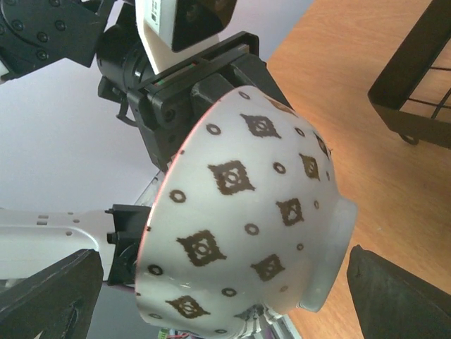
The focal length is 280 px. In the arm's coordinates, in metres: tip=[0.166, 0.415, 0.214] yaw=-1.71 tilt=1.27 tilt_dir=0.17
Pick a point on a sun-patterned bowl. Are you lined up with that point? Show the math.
Sun-patterned bowl: pixel (244, 241)
Going straight down, the gripper lands at: (225, 265)
Offset right in the picture ~ 0.017 m
Offset up in the picture ~ -0.001 m
Picture right, in the arm's axes = (cos(yaw), sin(yaw)) = (cos(-1.71), sin(-1.71)) = (-0.139, -0.990)
Picture up, in the arm's axes = (-sin(yaw), cos(yaw)) = (0.990, -0.139)
Move = offset right * picture right + offset up * picture up = 0.017 * (-0.139, -0.990) + (-0.001) * (0.990, -0.139) = (-0.003, -0.017) m
Target = tip + move = (0.166, 0.415) + (-0.003, -0.017) = (0.163, 0.398) m
Length of the move = sqrt((-0.003)**2 + (-0.017)**2) = 0.017 m
Lined up (within 0.02 m)? 0.017 < 0.02, so yes
